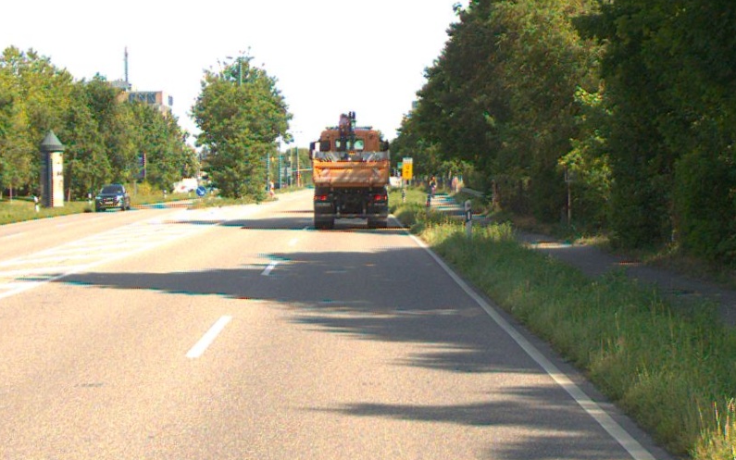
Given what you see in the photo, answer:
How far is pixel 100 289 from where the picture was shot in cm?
2105

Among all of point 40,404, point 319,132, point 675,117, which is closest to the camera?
point 40,404

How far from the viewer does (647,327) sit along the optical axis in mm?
13268

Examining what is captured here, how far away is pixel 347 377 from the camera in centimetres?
1173

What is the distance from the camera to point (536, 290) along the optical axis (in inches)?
677

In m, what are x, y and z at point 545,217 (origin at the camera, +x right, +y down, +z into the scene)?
(5.62, -0.40, 47.24)

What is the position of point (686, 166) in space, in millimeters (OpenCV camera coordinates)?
(5553, -1060, 25994)

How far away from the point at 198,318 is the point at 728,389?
29.0 ft

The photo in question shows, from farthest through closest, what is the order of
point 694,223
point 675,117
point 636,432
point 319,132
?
point 319,132 → point 675,117 → point 694,223 → point 636,432

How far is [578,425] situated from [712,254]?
16.4 meters

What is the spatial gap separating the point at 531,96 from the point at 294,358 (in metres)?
32.7

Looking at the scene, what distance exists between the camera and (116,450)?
848cm

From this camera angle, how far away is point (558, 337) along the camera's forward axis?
14.3m

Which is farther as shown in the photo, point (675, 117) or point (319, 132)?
point (319, 132)

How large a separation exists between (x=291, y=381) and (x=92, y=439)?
8.92ft

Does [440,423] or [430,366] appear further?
[430,366]

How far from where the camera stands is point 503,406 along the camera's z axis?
33.5 feet

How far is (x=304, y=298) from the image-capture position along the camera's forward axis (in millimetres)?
19416

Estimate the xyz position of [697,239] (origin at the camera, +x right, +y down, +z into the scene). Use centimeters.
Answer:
(549, 14, 2484)

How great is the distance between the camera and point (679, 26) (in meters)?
21.2

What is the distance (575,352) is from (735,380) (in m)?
4.03

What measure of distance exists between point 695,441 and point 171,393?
404cm

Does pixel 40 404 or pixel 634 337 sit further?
pixel 634 337
